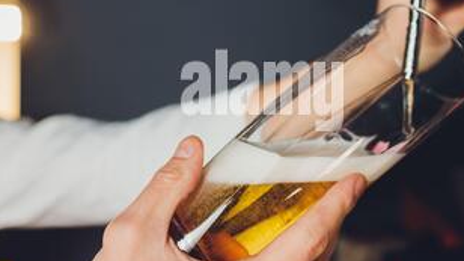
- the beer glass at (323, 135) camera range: 0.578 meters
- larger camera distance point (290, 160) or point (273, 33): Point (273, 33)
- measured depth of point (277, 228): 0.578 meters
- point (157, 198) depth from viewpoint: 0.578 meters
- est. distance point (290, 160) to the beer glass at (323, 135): 0.023 meters
